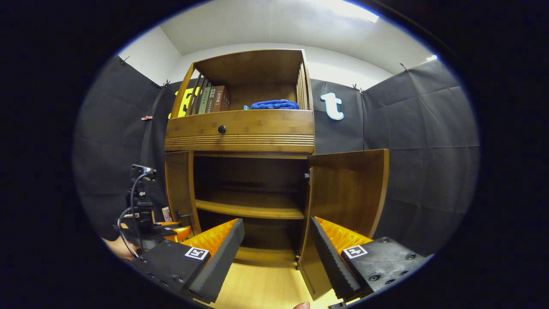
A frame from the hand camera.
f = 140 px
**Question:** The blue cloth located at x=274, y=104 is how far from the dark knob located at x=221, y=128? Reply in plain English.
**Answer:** Approximately 9.1 inches.

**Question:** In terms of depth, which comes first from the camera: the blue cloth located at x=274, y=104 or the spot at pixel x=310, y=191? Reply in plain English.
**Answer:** That's the spot at pixel x=310, y=191.

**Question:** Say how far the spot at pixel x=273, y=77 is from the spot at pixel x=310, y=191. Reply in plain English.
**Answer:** Around 29.8 inches.

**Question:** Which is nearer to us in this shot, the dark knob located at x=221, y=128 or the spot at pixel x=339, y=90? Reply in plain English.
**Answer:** The dark knob located at x=221, y=128 is nearer.

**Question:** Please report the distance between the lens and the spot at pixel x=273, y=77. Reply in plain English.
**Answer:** It's roughly 28.1 inches from the lens.

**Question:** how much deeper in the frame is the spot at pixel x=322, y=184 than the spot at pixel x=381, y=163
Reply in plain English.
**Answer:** 7.1 inches farther.

